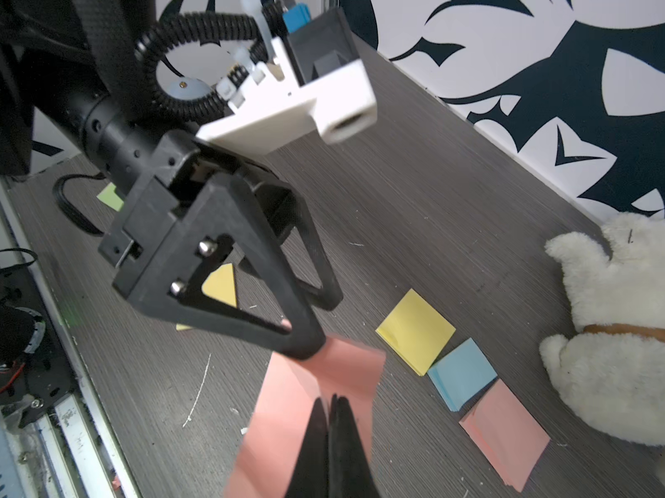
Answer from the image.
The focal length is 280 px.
### Given point <55, 468> and point <151, 257>, return the one farther from the camera.
point <55, 468>

### Given point <655, 16> and point <493, 74>, return the one farther from the camera.
point <493, 74>

### Given point <627, 135> and point <180, 210>, return the one farther from the camera.
point <627, 135>

### What's the 3D distance point <655, 16> to point <627, 135>, in meters? Digits only.
0.131

### For the log: distance between point <180, 210> and point <162, 191>, in meters? Digits only.
0.010

### Point <162, 191> — depth, in meters? Digits only.
0.117

